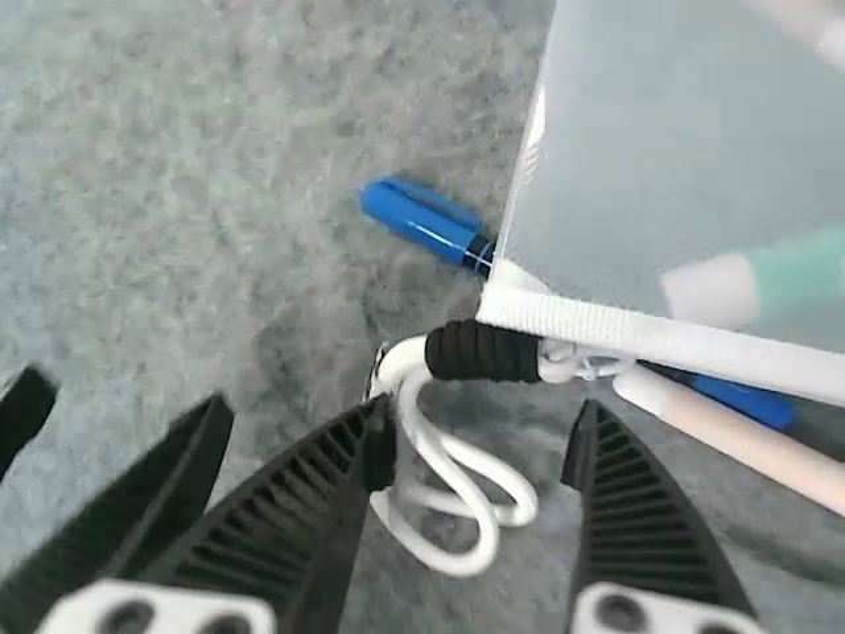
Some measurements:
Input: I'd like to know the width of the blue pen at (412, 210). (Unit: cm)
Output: 1.7 centimeters.
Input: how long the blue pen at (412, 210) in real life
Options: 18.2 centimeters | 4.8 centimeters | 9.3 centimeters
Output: 4.8 centimeters
